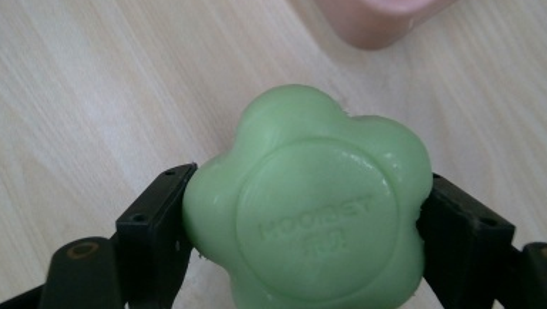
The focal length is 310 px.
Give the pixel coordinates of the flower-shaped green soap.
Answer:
(306,212)

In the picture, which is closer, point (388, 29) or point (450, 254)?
point (450, 254)

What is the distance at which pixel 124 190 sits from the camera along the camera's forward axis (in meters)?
0.148

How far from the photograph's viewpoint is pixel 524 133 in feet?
0.525

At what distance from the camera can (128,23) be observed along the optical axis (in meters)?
0.151

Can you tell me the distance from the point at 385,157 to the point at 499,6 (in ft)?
0.486

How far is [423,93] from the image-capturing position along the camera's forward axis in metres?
0.158

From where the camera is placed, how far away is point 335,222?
2.73 inches

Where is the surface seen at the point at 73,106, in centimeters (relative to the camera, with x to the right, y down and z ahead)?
(-9.8, -2.4, 14.8)

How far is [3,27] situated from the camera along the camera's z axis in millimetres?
148

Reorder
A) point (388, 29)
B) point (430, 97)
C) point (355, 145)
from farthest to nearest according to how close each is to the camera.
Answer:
point (430, 97) → point (388, 29) → point (355, 145)

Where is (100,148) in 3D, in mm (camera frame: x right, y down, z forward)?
(-84, -3, 148)

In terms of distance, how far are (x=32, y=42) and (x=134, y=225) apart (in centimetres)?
14.1

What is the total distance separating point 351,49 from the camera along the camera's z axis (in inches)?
6.18

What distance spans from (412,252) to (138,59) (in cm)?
14.4

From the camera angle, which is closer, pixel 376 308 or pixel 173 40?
pixel 376 308

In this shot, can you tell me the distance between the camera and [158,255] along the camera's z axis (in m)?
0.067

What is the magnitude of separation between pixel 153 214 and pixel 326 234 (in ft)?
0.128
